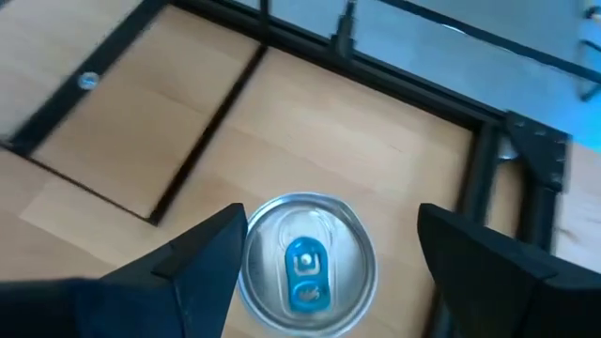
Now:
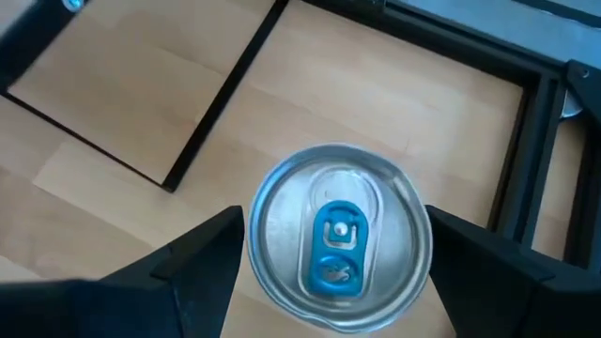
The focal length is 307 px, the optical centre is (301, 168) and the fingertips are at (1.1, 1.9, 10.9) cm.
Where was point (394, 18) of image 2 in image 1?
[362, 70]
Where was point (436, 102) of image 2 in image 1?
[397, 143]
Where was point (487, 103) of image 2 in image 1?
[442, 144]
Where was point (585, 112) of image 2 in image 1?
[521, 156]
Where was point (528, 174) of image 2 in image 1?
[475, 209]
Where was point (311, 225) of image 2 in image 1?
[282, 259]
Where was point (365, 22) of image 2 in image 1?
[335, 70]
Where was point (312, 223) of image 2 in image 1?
[283, 258]
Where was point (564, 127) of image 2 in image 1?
[505, 168]
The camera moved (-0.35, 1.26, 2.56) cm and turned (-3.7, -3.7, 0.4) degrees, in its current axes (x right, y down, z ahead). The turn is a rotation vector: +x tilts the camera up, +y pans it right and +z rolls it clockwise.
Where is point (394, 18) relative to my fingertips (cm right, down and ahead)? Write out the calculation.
Match in image 1: (362, 70)
Lens distortion: small
Without the rotation = (362, 70) rotated by (3.7, 3.7, -0.4) degrees = (384, 45)
Disparity in y = 45 - 18 = 27 px
Pixels from centre = 45 - 168 = -123 px
Depth = (focal length * move down - pixels from centre * move ahead) / disparity = (307 * 1.26 - (-123) * 2.56) / 27 = (386.82 - (-314.88)) / 27 = 701.7 / 27 = 26.0 cm
Right of the camera = (x - centre x) * depth / focal length = (394 - 301) * 26.0 / 307 = 7.9 cm
Down from the camera = (y - centre y) * depth / focal length = (18 - 168) * 26.0 / 307 = -12.7 cm
From the fingertips = (right, down, depth) - fingertips = (7.9, -12.7, 26.0) - (1.1, 1.9, 10.9) = (6.8, -14.6, 15.1) cm
Between the fingers? no
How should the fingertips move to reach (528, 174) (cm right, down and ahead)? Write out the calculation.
Match in image 1: (475, 209)
Lens distortion: small
Without the rotation = (475, 209) rotated by (3.7, 3.7, -0.4) degrees = (501, 189)
Disparity in x = 501 - 528 = -27 px
Pixels from centre = 501 - 301 = 200 px
Depth = (focal length * move right - pixels from centre * move ahead) / disparity = (307 * (-0.35) - 200 * 2.56) / (-27) = (-107.45 - 512) / (-27) = -619.45 / (-27) = 22.9 cm
Right of the camera ≈ 17.1 cm
Down from the camera ≈ 0.4 cm
From the fingertips = (right, down, depth) - fingertips = (17.1, 0.4, 22.9) - (1.1, 1.9, 10.9) = (16.0, -1.5, 12.0) cm
Between the fingers? no
